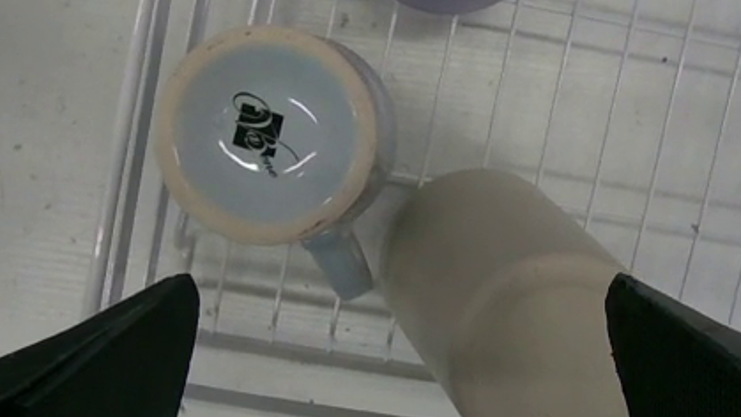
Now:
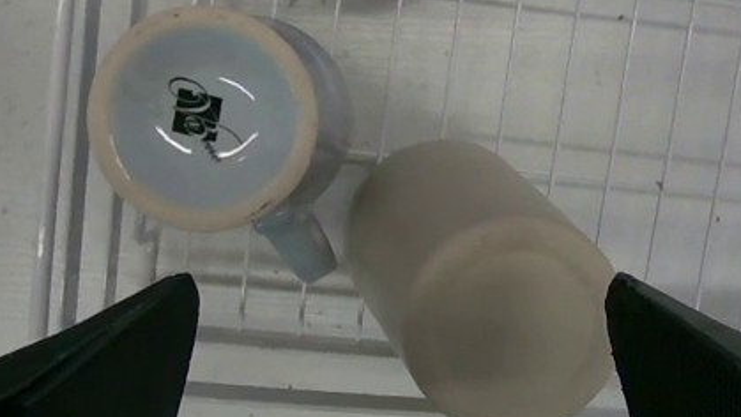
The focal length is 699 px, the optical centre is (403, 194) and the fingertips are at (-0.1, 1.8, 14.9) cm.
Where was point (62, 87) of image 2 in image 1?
[133, 94]
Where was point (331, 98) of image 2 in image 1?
[383, 121]
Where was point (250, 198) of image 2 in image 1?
[304, 216]
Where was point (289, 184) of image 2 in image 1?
[343, 205]
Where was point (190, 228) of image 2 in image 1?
[241, 240]
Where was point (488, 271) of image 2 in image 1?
[536, 304]
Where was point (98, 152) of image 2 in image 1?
[161, 160]
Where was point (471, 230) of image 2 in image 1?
[521, 263]
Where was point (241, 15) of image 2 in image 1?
[305, 35]
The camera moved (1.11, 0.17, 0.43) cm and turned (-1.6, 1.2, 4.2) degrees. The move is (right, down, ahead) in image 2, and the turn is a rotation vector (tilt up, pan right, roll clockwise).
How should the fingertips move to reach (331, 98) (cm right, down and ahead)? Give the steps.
In image 1: (383, 121)
Lens distortion: small
Without the rotation = (383, 121) rotated by (1.6, -1.2, -4.2) degrees = (362, 103)
Shift in x = 362 - 331 = 31 px
Pixels from centre = 362 - 403 = -41 px
Depth = (focal length * move right - pixels from centre * move ahead) / shift = (699 * 1.11 - (-41) * 0.43) / 31 = (775.89 - (-17.63)) / 31 = 793.52 / 31 = 25.6 cm
Right of the camera = (x - centre x) * depth / focal length = (331 - 403) * 25.6 / 699 = -2.6 cm
Down from the camera = (y - centre y) * depth / focal length = (98 - 194) * 25.6 / 699 = -3.5 cm
Offset = (right, down, depth) - fingertips = (-2.6, -3.5, 25.6) - (-0.1, 1.8, 14.9) = (-2.5, -5.3, 10.7) cm
Between the fingers? no
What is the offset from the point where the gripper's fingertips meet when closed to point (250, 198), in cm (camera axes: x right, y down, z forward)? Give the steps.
In image 1: (304, 216)
Lens distortion: small
Without the rotation = (304, 216) rotated by (1.6, -1.2, -4.2) degrees = (290, 204)
Shift in x = 290 - 250 = 40 px
Pixels from centre = 290 - 403 = -113 px
Depth = (focal length * move right - pixels from centre * move ahead) / shift = (699 * 1.11 - (-113) * 0.43) / 40 = (775.89 - (-48.59)) / 40 = 824.48 / 40 = 20.6 cm
Right of the camera = (x - centre x) * depth / focal length = (250 - 403) * 20.6 / 699 = -4.5 cm
Down from the camera = (y - centre y) * depth / focal length = (198 - 194) * 20.6 / 699 = 0.1 cm
Offset = (right, down, depth) - fingertips = (-4.5, 0.1, 20.6) - (-0.1, 1.8, 14.9) = (-4.4, -1.7, 5.7) cm
Between the fingers? no
